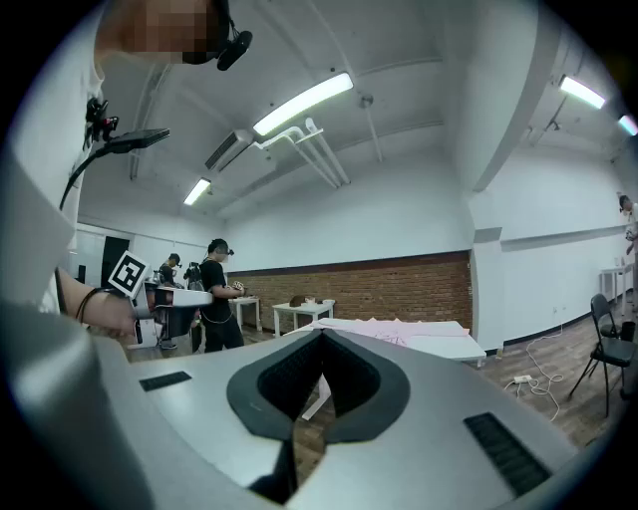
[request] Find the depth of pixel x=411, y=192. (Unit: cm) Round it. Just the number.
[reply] 194
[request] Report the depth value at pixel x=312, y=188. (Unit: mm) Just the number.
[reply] 2778
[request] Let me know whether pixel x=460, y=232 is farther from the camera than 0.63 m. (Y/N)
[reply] Y
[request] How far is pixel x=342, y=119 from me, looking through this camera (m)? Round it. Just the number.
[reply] 1.62
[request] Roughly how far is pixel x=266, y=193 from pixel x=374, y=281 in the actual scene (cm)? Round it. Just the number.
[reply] 293
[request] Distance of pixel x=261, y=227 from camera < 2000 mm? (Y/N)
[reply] N
